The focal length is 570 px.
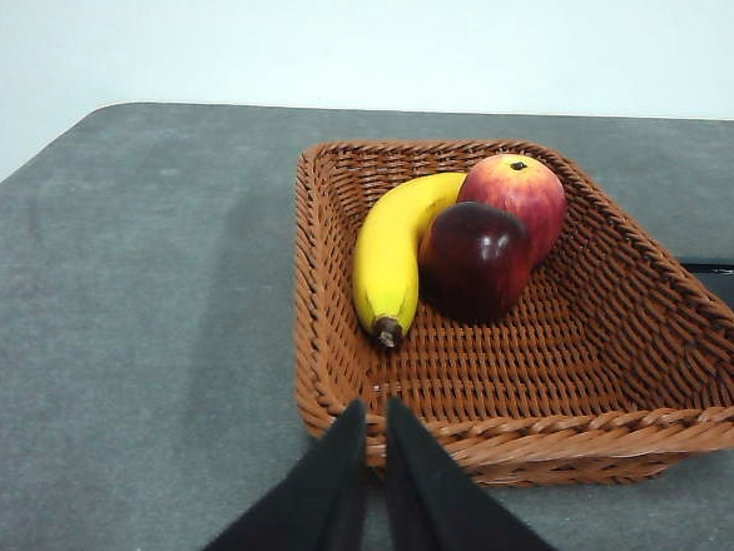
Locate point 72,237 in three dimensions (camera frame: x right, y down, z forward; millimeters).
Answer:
(-219, -28, 429)

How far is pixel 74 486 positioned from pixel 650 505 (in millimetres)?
249

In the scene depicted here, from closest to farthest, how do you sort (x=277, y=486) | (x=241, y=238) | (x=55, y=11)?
1. (x=277, y=486)
2. (x=241, y=238)
3. (x=55, y=11)

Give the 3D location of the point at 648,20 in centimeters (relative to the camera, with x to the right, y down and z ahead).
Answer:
(33.7, -30.6, 68.2)

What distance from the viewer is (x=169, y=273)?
0.39 metres

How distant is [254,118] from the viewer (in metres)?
0.68

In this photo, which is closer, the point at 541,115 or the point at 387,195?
the point at 387,195

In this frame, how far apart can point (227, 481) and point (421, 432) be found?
0.574 ft

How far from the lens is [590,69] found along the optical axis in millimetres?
715

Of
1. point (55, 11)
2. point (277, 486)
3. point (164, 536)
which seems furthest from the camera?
point (55, 11)

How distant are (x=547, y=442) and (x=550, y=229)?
0.19 m

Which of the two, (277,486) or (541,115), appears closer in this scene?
(277,486)

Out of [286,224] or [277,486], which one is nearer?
[277,486]

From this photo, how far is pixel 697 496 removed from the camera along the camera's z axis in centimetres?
25.1

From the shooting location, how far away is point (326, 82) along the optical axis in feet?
2.33

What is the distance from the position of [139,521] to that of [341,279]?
0.15 metres

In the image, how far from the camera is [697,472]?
0.859 ft

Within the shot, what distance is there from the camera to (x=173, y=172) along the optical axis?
21.14 inches

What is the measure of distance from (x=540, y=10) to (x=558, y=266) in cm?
43.0

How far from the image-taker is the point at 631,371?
11.40 inches

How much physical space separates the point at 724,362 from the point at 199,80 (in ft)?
2.10

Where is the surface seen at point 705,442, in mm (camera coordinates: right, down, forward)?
(119, 59, 199)

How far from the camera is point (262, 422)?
27.9 cm
